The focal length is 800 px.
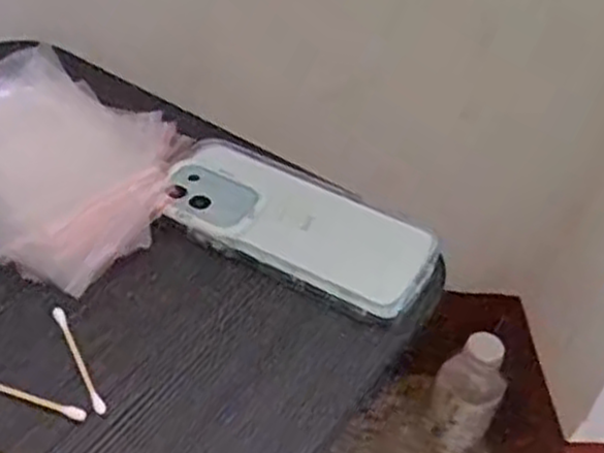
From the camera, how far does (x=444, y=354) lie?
889mm

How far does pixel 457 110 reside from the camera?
71.3cm

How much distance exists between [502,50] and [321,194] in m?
0.25

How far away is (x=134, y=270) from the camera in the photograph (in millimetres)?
458

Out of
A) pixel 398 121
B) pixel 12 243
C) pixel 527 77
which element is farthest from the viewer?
pixel 398 121

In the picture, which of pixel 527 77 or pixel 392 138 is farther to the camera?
pixel 392 138

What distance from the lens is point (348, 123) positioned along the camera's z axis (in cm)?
76.8

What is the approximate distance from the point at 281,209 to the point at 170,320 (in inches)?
3.60

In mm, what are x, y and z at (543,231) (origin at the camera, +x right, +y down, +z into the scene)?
(231, 5, 775)

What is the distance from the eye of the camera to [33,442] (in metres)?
0.42

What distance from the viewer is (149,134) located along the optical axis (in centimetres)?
50.4

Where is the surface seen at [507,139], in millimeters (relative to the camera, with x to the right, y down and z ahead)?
(182, -77, 715)

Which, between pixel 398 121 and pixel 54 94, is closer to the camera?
pixel 54 94

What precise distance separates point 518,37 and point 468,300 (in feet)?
1.08

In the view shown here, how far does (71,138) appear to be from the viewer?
0.49 metres

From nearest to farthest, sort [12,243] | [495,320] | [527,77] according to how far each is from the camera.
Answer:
[12,243]
[527,77]
[495,320]

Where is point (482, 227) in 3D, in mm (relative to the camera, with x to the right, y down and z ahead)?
(180, 1, 806)

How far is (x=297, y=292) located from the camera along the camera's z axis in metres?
0.44

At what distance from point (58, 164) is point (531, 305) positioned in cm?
54.2

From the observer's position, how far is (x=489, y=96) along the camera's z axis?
0.69 metres

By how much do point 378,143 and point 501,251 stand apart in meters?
0.17

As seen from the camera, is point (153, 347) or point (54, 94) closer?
point (153, 347)

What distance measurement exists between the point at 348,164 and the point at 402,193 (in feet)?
0.20
